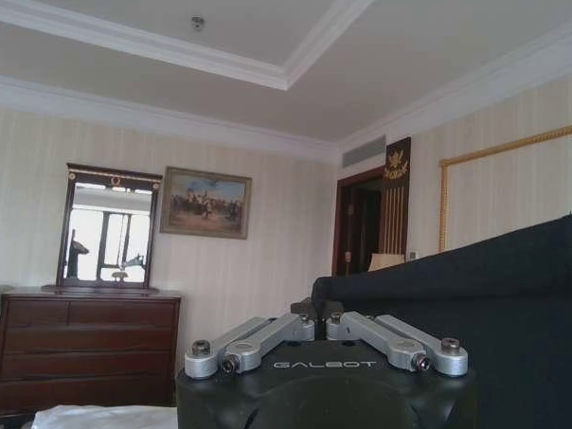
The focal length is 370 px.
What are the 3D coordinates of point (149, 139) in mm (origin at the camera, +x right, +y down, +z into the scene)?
(-1216, -663, 3344)

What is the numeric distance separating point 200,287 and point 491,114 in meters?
2.67

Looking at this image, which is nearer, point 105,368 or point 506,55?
point 506,55

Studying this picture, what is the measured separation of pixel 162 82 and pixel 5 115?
4.239 ft

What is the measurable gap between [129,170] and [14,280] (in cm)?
120.9

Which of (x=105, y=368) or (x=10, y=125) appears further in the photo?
(x=10, y=125)

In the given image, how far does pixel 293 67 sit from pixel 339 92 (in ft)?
1.33

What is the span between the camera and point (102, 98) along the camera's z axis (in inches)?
125.06

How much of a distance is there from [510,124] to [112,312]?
2.89 metres

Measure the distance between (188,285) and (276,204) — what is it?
114.0 cm

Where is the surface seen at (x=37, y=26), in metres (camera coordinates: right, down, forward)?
(-1.455, -1.097, 2.221)

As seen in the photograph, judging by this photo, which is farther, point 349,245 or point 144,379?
point 349,245

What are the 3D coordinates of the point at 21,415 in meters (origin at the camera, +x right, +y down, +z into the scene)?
(-1.741, 1.323, 2.443)

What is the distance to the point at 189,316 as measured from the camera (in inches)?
132.28

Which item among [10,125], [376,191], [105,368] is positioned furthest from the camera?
[376,191]

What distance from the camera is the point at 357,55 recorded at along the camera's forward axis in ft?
7.48

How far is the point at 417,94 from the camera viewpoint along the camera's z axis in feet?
9.02

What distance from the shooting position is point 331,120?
336.7 centimetres

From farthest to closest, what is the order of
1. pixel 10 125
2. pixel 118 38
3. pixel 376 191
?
pixel 376 191, pixel 10 125, pixel 118 38

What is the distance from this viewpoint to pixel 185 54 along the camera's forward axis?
2521mm

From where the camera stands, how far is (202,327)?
133.48 inches

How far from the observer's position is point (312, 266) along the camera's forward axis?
384.2cm

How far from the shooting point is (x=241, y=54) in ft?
8.46
